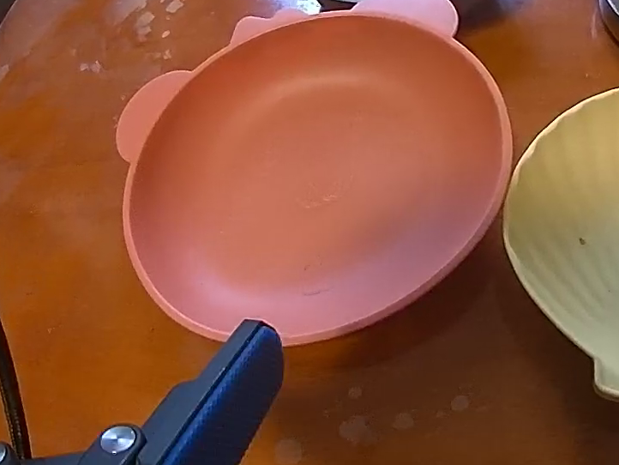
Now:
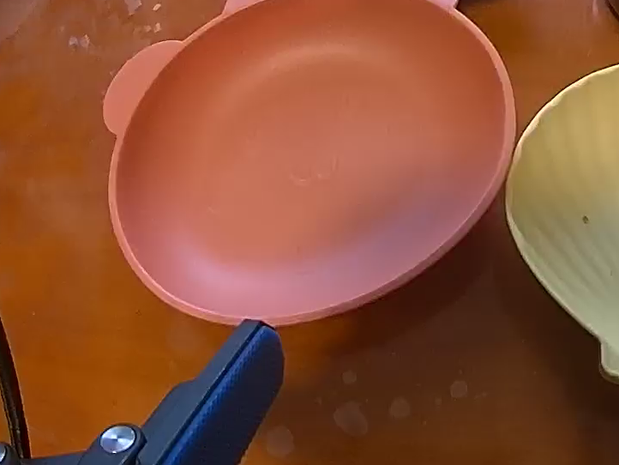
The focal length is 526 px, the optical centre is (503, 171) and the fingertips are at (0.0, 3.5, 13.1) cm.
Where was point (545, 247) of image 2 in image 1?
[542, 270]
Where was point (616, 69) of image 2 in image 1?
[613, 93]
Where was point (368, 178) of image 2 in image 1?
[372, 202]
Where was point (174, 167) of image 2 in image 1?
[185, 191]
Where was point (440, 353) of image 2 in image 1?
[442, 369]
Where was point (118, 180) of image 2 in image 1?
[132, 204]
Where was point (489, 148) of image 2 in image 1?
[487, 173]
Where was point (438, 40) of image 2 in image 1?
[438, 69]
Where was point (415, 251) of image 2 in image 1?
[418, 272]
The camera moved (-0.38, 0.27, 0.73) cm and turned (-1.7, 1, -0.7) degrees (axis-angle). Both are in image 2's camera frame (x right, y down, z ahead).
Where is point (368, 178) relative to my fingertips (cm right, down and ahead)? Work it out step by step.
Same point in image 1: (372, 202)
Lens distortion: small
Corrected for the turn = (372, 202) rotated by (1.7, -1, 0.7) degrees = (362, 185)
Parallax in y = 185 - 178 = 7 px, too small to triangulate
Estimated depth: about 19.0 cm
Right of the camera = (x - centre x) * depth / focal length = (368 - 503) * 19.0 / 526 = -4.9 cm
Down from the camera = (y - centre y) * depth / focal length = (178 - 171) * 19.0 / 526 = 0.3 cm
Offset = (right, down, depth) - fingertips = (-4.9, 0.3, 19.0) - (0.0, 3.5, 13.1) = (-4.9, -3.2, 5.9) cm
Would the fingertips close on that exact spot? no
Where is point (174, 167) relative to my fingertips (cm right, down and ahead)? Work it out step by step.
Same point in image 1: (185, 191)
Lens distortion: too large to triangulate
Estimated depth: about 17.8 cm
Right of the camera: about -13.0 cm
Down from the camera: about -0.2 cm
Offset = (right, down, depth) - fingertips = (-13.0, -0.2, 17.8) - (0.0, 3.5, 13.1) = (-13.0, -3.7, 4.7) cm
Would the fingertips close on that exact spot? no
